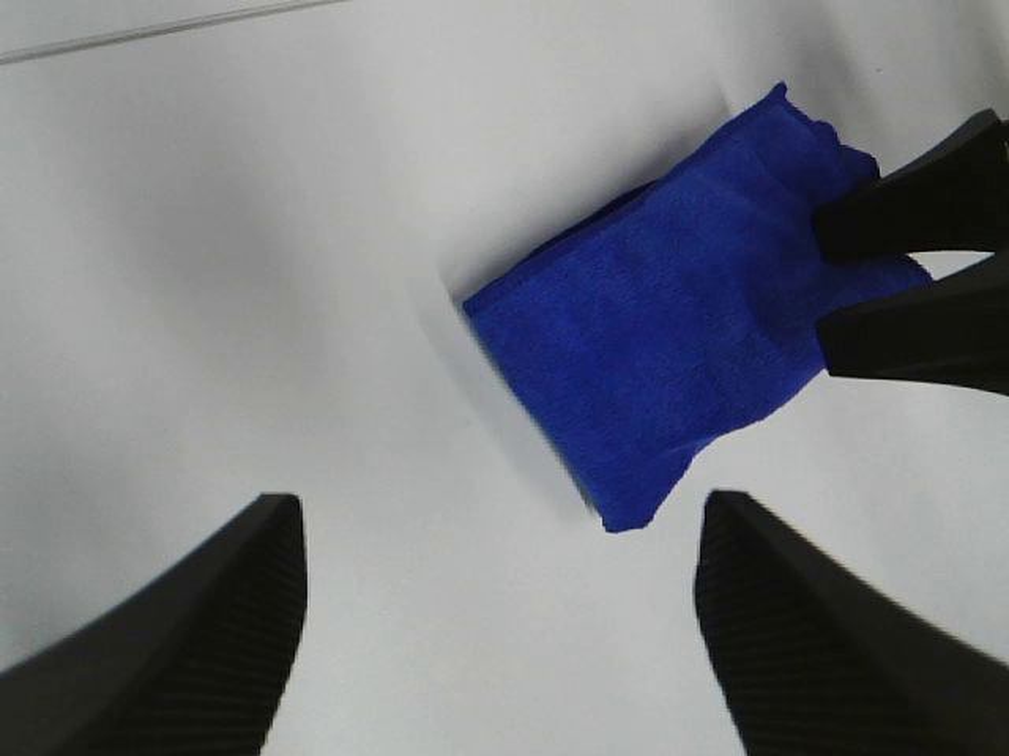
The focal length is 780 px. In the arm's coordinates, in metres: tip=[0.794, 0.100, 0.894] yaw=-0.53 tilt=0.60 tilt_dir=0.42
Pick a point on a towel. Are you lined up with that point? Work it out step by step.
Towel: at (678, 363)
Where the gripper would land, going straight down: (318, 480)
Offset right in the image ≈ 0.130 m
Offset up in the image ≈ 0.045 m
Image right, in the arm's axes = (cos(yaw), sin(yaw)) = (cos(-0.53), sin(-0.53)) = (0.863, -0.506)
Image up, in the arm's axes = (-sin(yaw), cos(yaw)) = (0.506, 0.863)
Move = offset right · image right + offset up · image up = 0.130 · (0.863, -0.506) + 0.045 · (0.506, 0.863) = (0.135, -0.027) m
Target = tip + move = (0.794, 0.100) + (0.135, -0.027) = (0.929, 0.073) m
Distance to move = √(0.135² + (-0.027)²) = 0.138 m
Lined up (within 0.02 m)? 0.138 ≥ 0.02, so no
